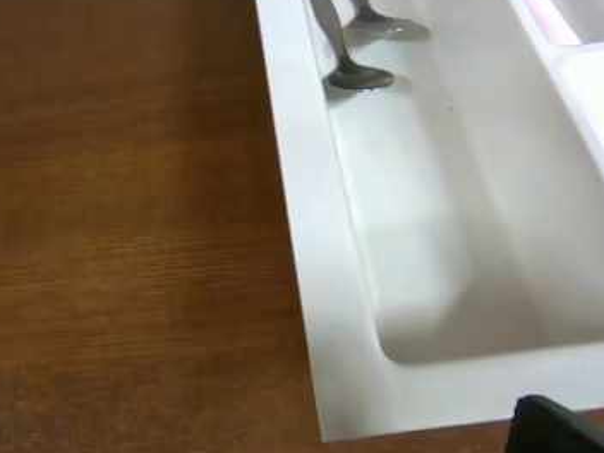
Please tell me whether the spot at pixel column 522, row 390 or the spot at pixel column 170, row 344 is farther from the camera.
spot at pixel column 170, row 344
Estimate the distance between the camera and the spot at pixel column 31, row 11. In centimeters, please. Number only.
29.4
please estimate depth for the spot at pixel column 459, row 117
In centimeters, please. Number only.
24.1
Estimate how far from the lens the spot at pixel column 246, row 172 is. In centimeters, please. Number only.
23.4
